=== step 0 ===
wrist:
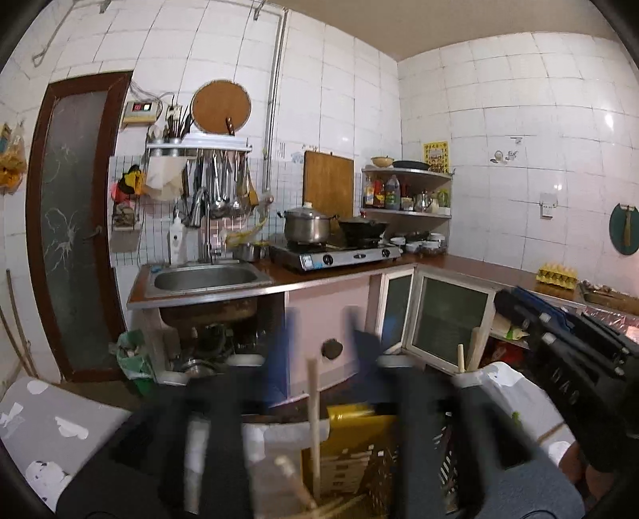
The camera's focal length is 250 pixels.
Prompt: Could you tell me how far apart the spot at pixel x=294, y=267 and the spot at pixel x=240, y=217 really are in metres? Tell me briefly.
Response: 0.47 m or so.

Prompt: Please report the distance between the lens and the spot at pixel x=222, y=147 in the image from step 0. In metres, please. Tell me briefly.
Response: Maybe 1.16 m.

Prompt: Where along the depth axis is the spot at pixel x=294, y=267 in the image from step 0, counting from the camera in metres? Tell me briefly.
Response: Estimated at 1.13 m.

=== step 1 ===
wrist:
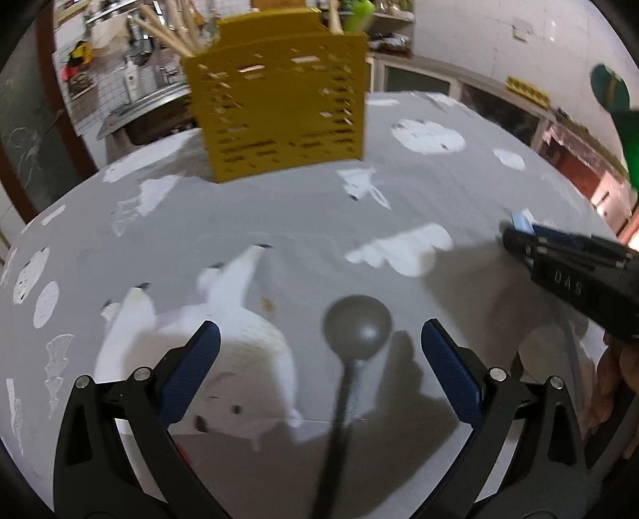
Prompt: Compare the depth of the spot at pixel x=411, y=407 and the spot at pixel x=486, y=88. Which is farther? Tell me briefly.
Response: I think the spot at pixel x=486, y=88.

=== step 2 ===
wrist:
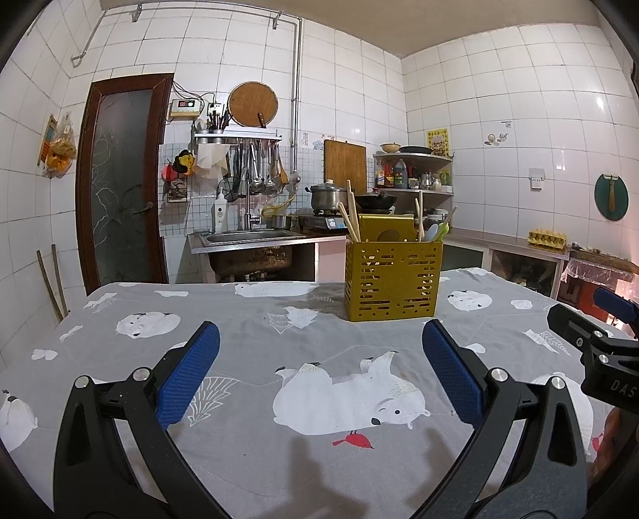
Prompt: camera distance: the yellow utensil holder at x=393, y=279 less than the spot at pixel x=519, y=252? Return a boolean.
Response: True

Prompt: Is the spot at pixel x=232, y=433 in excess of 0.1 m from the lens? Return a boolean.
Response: True

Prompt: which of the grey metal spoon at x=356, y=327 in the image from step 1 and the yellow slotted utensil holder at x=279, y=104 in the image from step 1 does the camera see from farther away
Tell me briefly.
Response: My answer is the yellow slotted utensil holder.

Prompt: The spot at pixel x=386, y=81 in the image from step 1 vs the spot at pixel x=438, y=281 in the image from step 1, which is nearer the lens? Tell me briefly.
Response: The nearer one is the spot at pixel x=438, y=281 in the image from step 1.

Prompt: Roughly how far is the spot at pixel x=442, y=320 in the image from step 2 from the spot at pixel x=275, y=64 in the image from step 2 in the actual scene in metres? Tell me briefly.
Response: The distance is about 1.98 m.

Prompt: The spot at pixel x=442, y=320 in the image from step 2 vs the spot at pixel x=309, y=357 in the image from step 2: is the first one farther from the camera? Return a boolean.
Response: True

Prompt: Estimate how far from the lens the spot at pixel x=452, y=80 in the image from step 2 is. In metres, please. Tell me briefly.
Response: Looks like 1.66 m.

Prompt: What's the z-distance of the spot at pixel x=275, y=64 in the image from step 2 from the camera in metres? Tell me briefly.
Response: I'd say 1.46 m.

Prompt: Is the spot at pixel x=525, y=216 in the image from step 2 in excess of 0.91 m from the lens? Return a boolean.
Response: True

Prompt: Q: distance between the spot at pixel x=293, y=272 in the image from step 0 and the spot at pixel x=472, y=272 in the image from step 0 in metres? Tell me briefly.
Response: It comes to 1.00 m.

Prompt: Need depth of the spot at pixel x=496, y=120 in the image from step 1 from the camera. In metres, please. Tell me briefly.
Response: The depth is 1.03 m.

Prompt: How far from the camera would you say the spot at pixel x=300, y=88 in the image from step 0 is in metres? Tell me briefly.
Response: 1.42 m or so.

